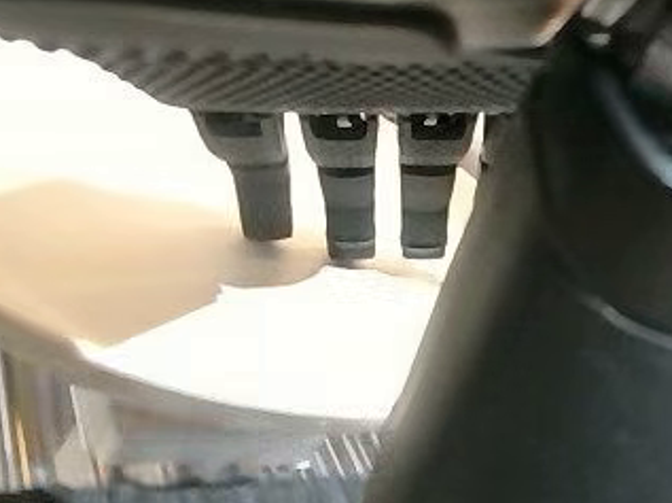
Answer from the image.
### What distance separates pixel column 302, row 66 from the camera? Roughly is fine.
approximately 7 centimeters

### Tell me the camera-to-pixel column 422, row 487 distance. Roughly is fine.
approximately 7 centimeters

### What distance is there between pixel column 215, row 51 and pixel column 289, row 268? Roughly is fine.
approximately 9 centimeters

